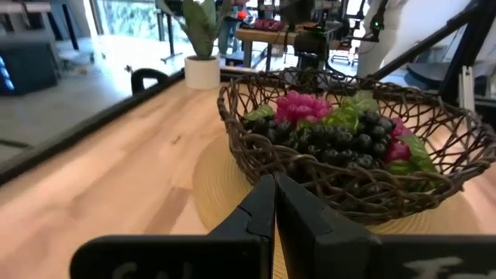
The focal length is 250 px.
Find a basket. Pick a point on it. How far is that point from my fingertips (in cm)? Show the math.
Where the fingertips would meet: at (273, 185), depth: about 11.0 cm
Basket: at (459, 139), depth: about 29.5 cm
Forward = object depth - fingertip depth = 29.5 - 11.0 = 18.5 cm
Right of the fingertips: about 23.8 cm
Down from the fingertips: about -2.2 cm
Distance = sqrt(forward^2 + right^2 + down^2) = sqrt(18.5^2 + 23.8^2 + (-2.2)^2) = 30.2 cm
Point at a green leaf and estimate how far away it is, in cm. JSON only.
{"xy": [264, 111], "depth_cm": 35.5}
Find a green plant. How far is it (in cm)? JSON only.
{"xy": [200, 26], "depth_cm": 59.1}
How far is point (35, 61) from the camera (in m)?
2.79
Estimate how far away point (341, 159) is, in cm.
26.5
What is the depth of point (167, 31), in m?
4.80
